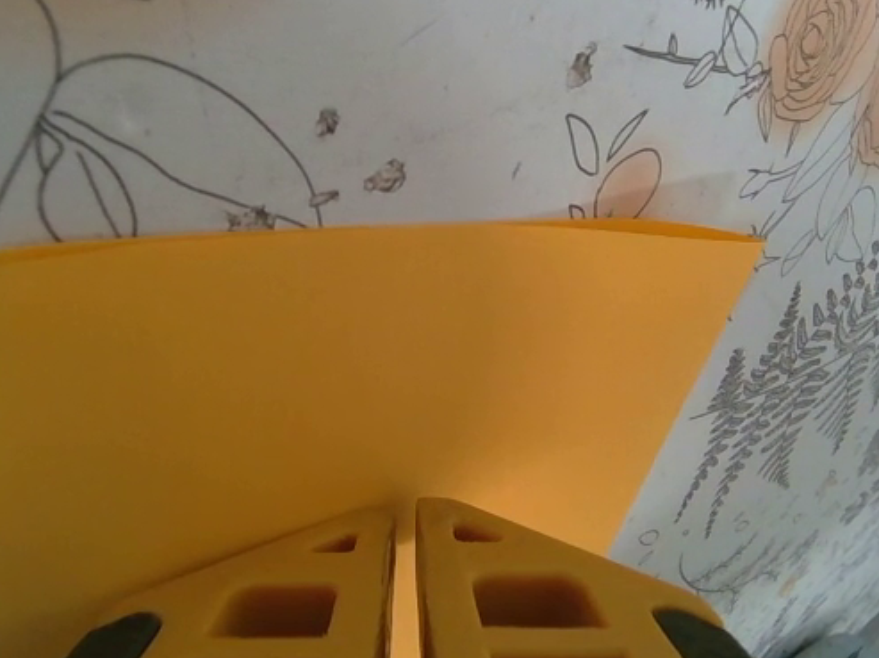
Which way in the onboard image, up or down, gets the tool pointing at the paper @ column 197, row 398?
up
Camera distance of the paper @ column 197, row 398?
6.4 centimetres
Sideways adjustment for the paper @ column 197, row 398?
1.9 centimetres left
